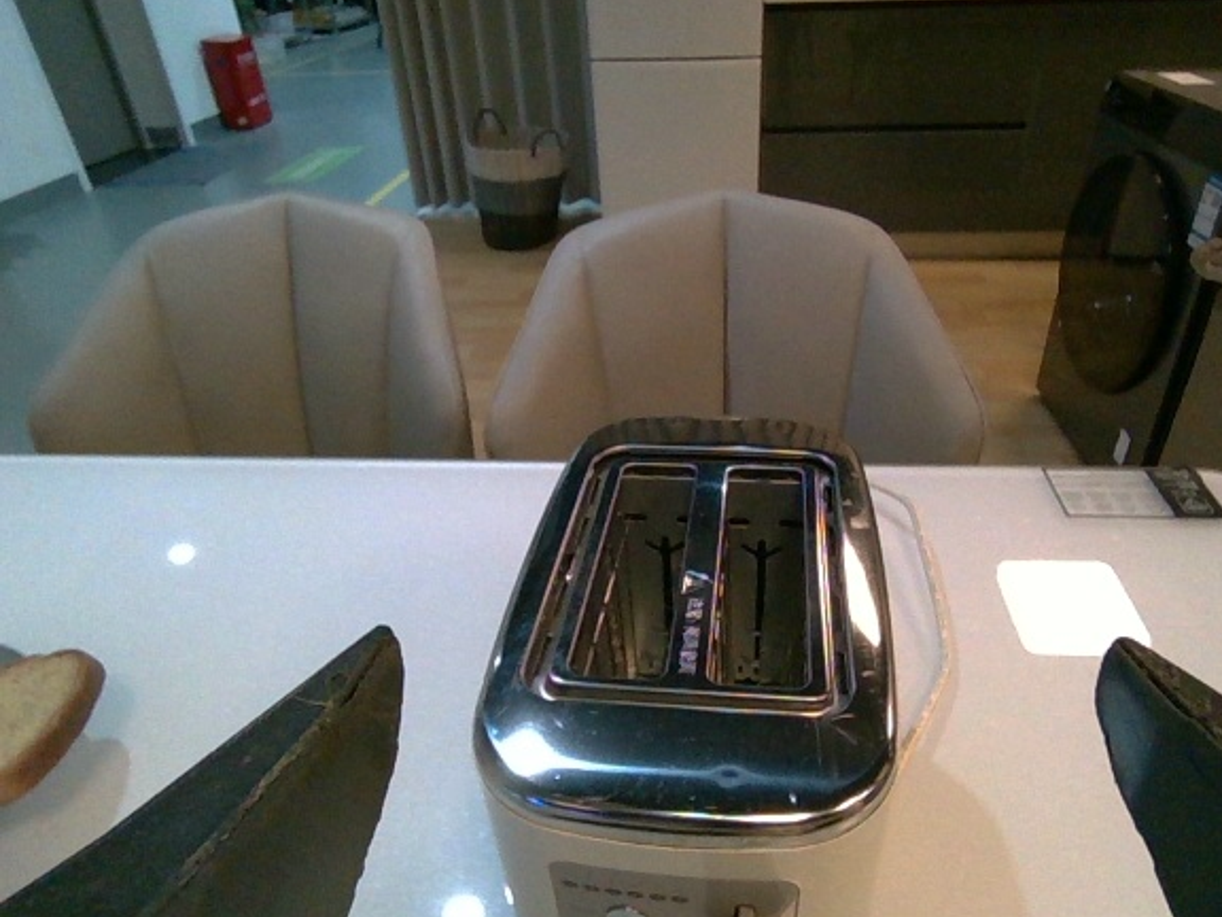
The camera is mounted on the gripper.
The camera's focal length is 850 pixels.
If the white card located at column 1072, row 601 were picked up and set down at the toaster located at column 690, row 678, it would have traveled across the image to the left.
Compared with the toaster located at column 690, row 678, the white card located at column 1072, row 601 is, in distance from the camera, farther.
